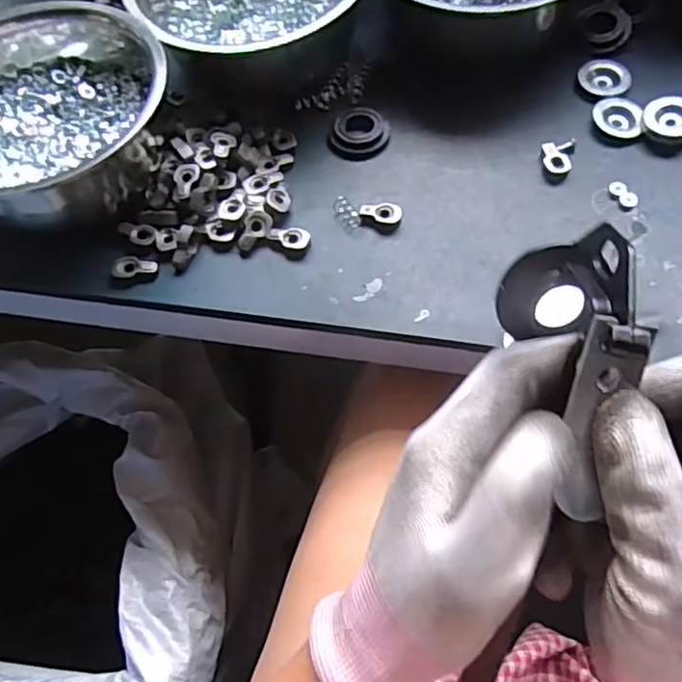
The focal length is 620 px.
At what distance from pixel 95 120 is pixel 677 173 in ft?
1.388

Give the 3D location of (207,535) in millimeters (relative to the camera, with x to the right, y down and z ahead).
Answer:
(-133, 197, 608)

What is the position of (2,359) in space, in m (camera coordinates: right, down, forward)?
(-0.342, 0.022, 0.639)

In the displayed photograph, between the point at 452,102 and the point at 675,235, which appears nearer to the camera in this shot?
the point at 675,235

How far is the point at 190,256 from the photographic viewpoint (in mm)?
435

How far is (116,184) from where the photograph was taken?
0.443 metres

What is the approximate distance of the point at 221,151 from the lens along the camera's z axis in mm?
449

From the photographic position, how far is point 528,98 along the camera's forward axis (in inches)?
19.70

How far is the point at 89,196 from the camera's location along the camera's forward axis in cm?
44.2

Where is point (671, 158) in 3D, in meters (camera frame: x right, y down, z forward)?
(0.239, -0.130, 0.452)

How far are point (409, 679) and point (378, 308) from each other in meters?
0.250

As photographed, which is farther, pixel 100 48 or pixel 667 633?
pixel 100 48

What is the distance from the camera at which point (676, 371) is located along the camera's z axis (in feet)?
0.620

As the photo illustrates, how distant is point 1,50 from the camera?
1.387 ft

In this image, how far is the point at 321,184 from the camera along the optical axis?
46.5 cm

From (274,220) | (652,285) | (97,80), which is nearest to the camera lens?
(652,285)

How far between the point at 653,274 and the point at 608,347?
260mm

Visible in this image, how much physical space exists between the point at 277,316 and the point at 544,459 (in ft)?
0.865

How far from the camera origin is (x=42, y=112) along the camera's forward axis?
1.579 feet

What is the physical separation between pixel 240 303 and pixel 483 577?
0.285 metres

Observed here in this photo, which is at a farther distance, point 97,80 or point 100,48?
point 97,80

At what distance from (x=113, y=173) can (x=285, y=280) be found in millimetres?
139

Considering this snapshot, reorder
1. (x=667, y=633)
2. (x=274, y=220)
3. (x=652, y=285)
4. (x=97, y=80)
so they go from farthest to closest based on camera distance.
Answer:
(x=97, y=80), (x=274, y=220), (x=652, y=285), (x=667, y=633)
